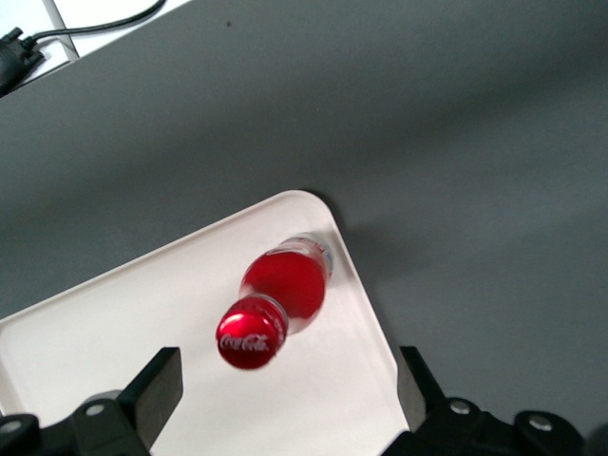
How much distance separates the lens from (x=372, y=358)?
33.6 cm

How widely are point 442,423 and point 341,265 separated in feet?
0.802

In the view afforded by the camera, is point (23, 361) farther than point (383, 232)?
Yes

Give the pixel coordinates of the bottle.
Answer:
(282, 293)

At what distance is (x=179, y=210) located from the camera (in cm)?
34.2

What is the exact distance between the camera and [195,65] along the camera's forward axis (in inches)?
13.03

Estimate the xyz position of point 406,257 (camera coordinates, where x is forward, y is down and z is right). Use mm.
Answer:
(329, 26, 88)

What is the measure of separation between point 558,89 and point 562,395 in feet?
0.886

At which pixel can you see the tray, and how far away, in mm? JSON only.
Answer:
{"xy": [114, 370], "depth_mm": 356}

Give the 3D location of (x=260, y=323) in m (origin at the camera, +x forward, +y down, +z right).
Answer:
(0.156, 0.040, -0.020)

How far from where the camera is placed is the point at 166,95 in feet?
1.099

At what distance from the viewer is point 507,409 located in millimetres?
331

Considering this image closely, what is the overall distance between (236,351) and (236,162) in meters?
0.214

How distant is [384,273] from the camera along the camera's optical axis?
13.04 inches

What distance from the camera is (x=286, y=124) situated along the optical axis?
32.9 centimetres

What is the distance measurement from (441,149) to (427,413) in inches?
10.47

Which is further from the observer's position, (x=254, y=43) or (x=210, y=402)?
(x=210, y=402)

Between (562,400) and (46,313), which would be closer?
(562,400)

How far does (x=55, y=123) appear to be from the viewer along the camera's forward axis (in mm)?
344
